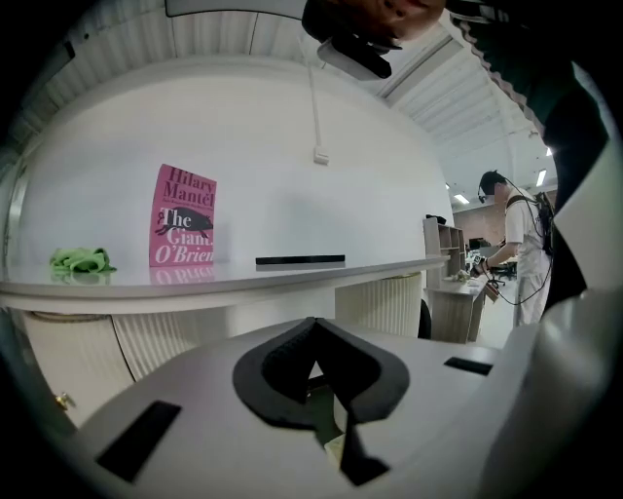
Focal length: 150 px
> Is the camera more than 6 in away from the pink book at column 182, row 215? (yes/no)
yes
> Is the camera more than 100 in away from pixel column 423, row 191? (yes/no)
no
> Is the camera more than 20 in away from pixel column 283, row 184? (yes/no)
yes
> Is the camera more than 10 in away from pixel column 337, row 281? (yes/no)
no
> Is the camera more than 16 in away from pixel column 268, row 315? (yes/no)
yes
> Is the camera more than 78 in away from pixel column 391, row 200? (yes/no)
no
